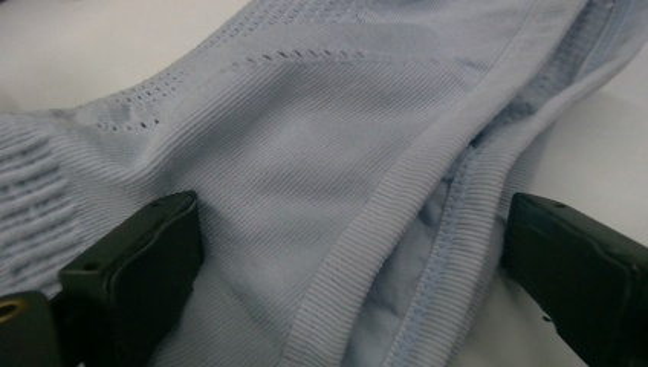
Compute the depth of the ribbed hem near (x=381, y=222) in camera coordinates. 7.8 centimeters.
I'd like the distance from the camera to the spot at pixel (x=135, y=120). 9.3 centimeters.
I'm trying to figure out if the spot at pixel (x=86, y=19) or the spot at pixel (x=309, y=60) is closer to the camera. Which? The spot at pixel (x=309, y=60).
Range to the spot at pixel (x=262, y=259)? 8.5 centimeters.
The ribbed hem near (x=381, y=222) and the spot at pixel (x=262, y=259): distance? 3.2 centimeters.
